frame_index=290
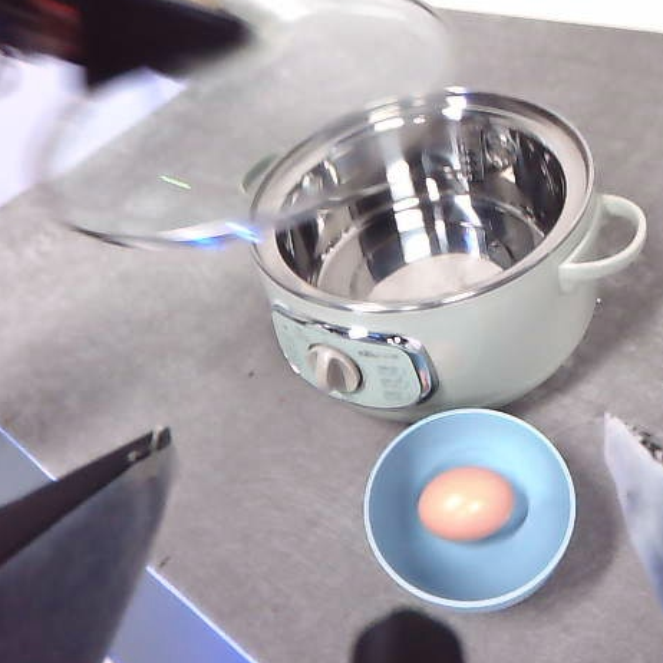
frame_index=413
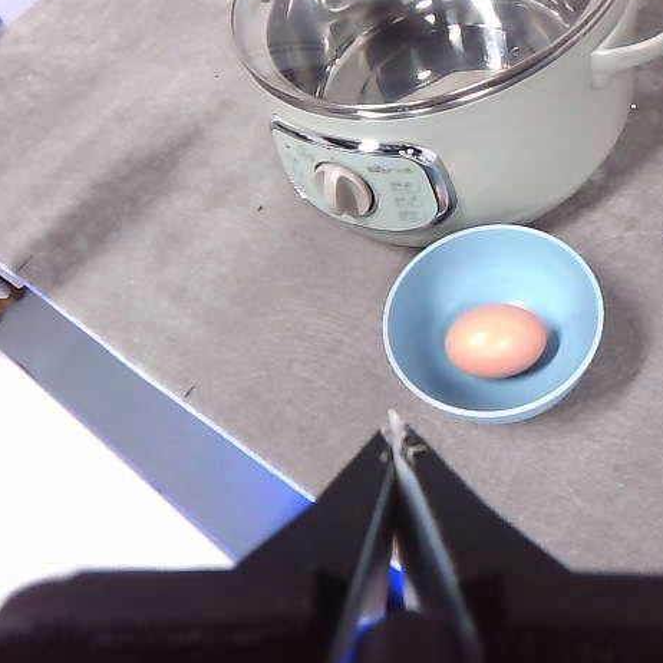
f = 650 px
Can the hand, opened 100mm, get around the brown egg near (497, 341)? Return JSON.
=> {"answer": true}
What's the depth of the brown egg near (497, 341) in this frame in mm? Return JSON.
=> {"answer_mm": 365}
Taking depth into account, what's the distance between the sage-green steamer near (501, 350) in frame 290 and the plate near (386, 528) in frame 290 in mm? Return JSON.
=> {"answer_mm": 128}
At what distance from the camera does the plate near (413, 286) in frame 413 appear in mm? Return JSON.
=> {"answer_mm": 382}
